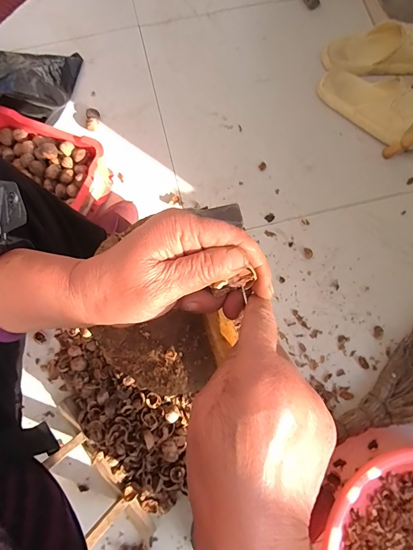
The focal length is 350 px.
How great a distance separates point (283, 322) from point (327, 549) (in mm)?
367

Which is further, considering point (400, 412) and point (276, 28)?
point (276, 28)

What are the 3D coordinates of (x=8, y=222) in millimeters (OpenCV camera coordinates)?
(-121, -32, 212)

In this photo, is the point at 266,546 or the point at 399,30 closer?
the point at 266,546

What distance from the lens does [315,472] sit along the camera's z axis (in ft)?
0.629

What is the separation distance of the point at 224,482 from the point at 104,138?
2.683ft

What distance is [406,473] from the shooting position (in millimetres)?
658

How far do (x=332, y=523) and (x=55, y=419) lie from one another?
0.526m

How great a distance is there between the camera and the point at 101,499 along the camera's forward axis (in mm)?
639

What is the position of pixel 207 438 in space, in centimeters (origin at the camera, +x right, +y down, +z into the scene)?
(0.1, 8.3, 18.2)

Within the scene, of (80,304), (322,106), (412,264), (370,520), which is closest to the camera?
(80,304)

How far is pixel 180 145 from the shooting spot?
32.50 inches

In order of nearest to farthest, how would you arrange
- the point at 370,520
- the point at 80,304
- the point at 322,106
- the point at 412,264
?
the point at 80,304 < the point at 370,520 < the point at 412,264 < the point at 322,106

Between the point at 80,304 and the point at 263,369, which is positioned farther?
the point at 80,304

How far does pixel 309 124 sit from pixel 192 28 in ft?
1.273

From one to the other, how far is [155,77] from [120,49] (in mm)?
128

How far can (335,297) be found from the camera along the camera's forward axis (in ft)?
2.433

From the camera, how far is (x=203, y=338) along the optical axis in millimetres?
295

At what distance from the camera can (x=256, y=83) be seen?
2.747 feet

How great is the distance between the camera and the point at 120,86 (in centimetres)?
84.6

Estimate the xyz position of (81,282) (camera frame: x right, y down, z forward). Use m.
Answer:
(-0.076, 0.004, 0.211)

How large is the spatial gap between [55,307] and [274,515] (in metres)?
0.163

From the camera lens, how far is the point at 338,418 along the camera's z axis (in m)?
0.670
